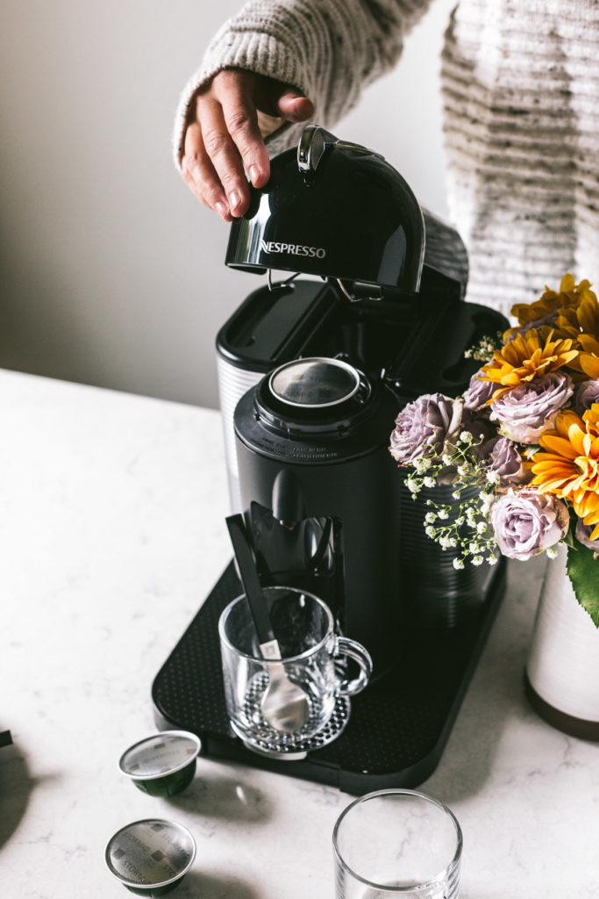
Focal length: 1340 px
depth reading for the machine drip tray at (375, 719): 39.1 inches
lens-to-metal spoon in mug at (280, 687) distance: 38.3 inches
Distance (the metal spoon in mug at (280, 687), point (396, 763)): 3.9 inches
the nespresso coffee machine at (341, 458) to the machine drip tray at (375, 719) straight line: 8.4 inches
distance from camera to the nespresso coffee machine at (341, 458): 35.7 inches
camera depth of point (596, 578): 33.9 inches
